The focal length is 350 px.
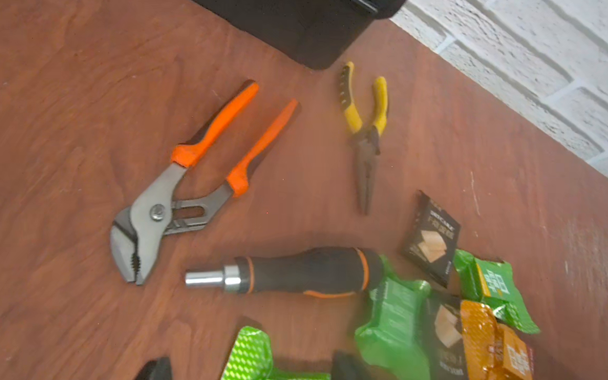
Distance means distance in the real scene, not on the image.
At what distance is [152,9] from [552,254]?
0.519 metres

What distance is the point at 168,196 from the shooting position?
0.243m

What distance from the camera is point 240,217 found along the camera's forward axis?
279 mm

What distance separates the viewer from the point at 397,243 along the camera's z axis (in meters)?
0.355

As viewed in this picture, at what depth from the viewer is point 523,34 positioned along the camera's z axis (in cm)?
50.2

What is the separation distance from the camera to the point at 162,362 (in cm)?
8.6

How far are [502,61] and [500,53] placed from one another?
0.53 inches

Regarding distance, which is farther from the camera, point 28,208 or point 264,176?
point 264,176

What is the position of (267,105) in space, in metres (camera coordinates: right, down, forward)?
(-0.036, -0.076, 0.333)

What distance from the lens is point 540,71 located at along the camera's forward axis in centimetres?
53.7

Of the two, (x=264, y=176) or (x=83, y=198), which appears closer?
(x=83, y=198)

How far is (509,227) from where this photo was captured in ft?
1.483

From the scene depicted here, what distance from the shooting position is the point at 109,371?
0.204m

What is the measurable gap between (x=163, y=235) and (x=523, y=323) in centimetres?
34.3

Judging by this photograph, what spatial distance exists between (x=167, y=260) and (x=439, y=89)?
40.5cm

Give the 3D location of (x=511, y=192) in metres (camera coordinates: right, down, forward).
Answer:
(0.254, 0.001, 0.482)

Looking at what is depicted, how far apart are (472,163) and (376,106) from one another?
0.488 ft

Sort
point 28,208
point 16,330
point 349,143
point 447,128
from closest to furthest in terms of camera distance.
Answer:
point 16,330
point 28,208
point 349,143
point 447,128

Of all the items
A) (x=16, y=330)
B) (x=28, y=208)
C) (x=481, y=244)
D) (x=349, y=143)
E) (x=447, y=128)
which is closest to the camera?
(x=16, y=330)

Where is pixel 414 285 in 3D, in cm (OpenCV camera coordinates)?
(9.1, 7.5, 32.3)

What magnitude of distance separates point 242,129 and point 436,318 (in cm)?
22.7

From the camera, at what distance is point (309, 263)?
0.263m

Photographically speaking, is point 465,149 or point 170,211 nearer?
point 170,211
